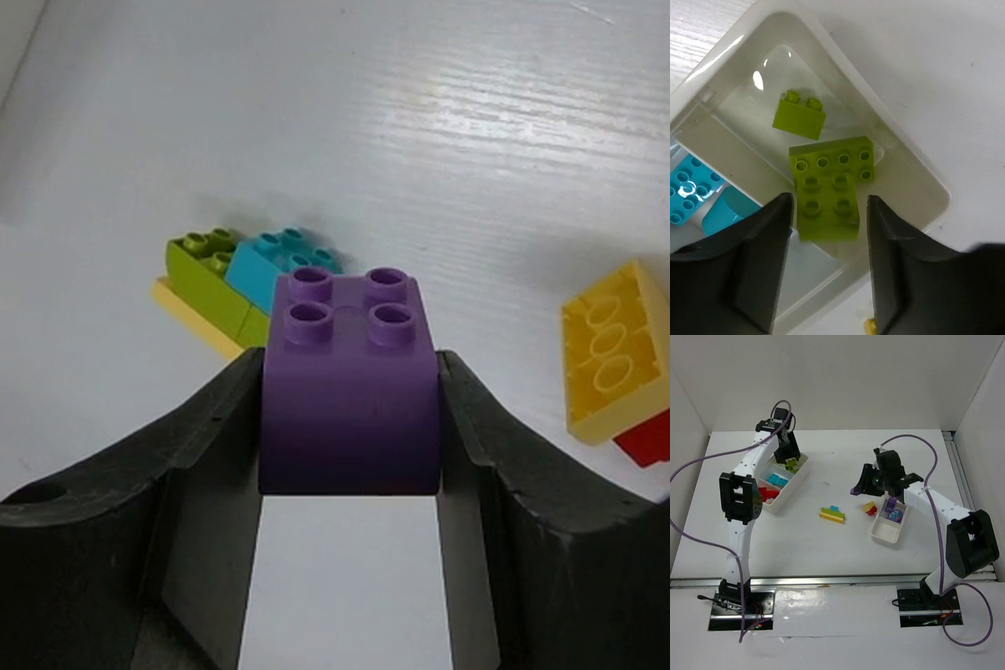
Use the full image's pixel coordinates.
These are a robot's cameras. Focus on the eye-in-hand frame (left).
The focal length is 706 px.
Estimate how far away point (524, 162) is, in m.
0.24
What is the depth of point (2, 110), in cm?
36.9
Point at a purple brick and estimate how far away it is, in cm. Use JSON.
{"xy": [350, 380], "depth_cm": 12.5}
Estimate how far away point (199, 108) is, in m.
0.31
